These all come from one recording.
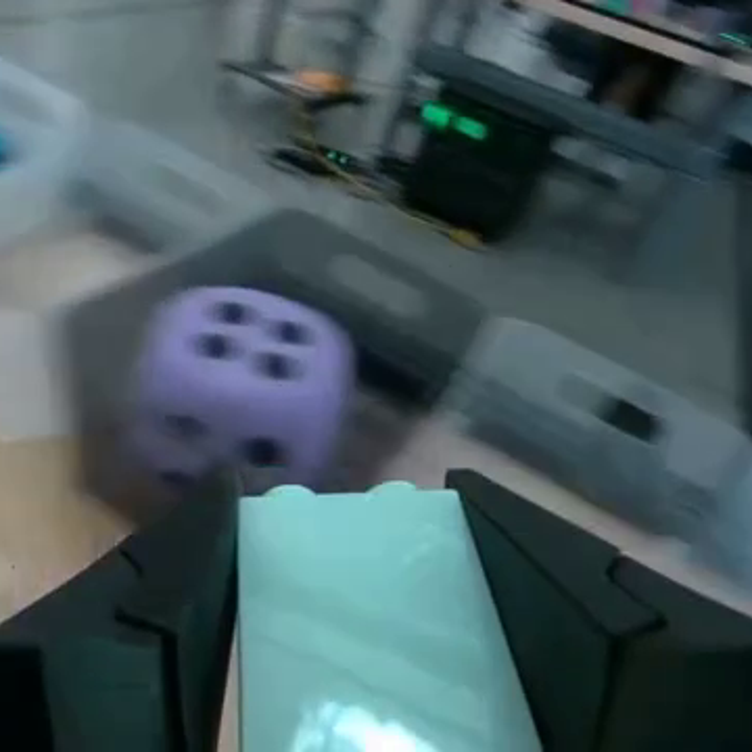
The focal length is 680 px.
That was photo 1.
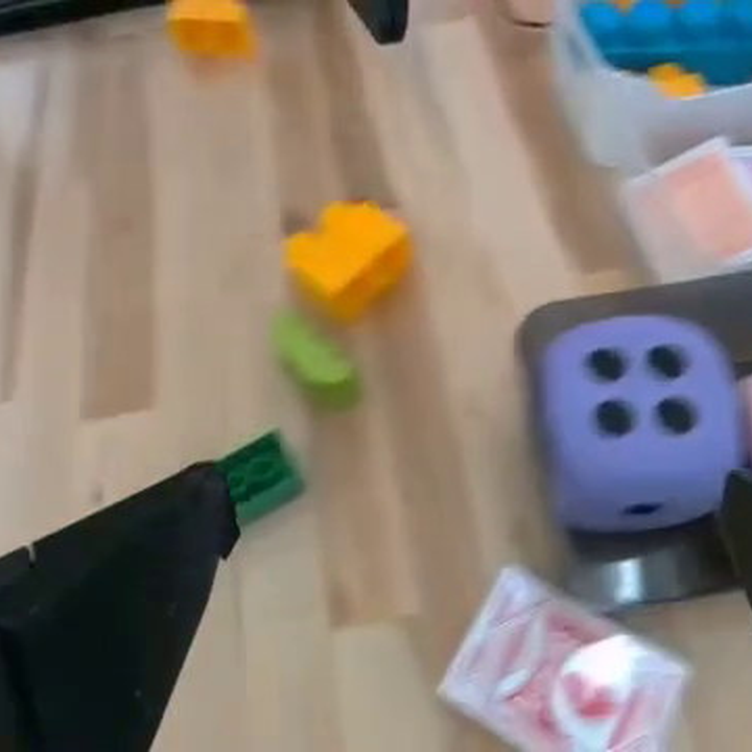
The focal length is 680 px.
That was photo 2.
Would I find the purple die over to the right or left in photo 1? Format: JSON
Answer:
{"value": "left"}
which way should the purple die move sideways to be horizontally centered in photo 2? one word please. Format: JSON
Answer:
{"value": "left"}
